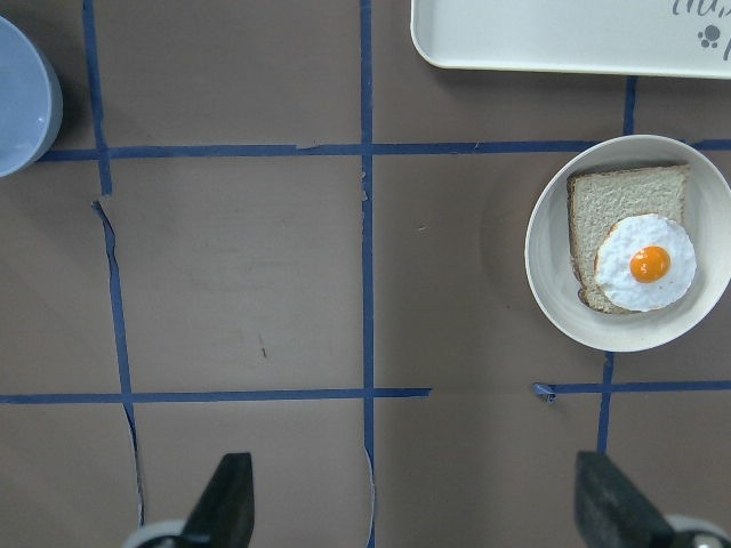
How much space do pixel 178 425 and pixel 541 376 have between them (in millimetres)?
369

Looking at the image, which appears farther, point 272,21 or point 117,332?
point 117,332

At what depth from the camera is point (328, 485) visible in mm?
550

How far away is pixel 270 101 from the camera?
475 mm

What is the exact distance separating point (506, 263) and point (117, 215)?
0.369 meters

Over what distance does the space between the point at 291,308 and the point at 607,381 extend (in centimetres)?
32.5

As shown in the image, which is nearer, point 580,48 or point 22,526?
point 580,48

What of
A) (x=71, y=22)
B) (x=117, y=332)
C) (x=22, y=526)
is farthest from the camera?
(x=22, y=526)

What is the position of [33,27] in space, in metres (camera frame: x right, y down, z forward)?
(-0.295, -0.215, 0.459)

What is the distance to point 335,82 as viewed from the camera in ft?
1.550

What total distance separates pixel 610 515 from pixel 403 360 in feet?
1.319

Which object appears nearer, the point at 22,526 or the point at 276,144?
the point at 276,144

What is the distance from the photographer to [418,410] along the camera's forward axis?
1.756 feet

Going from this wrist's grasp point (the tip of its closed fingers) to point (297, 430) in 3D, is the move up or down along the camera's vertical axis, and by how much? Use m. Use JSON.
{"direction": "down", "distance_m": 0.102}

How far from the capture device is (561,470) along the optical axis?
0.551 m

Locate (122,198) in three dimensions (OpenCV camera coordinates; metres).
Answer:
(-0.229, -0.069, 0.488)

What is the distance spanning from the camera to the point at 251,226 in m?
0.496

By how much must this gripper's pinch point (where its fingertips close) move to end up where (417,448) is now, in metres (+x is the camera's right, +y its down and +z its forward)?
(0.036, 0.122, 0.383)

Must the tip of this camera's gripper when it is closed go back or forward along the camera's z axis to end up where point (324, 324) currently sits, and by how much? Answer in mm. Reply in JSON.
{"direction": "forward", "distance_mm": 356}

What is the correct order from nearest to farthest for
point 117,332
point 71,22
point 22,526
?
point 71,22 → point 117,332 → point 22,526

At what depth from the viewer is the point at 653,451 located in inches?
21.62

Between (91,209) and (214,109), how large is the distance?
14.8 cm

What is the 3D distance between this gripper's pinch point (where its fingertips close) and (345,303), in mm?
355

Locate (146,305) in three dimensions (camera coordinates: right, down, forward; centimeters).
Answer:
(-21.5, 3.1, 50.9)

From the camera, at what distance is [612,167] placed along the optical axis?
0.489 metres

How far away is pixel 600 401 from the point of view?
0.537 m

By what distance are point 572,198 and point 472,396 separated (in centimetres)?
21.6
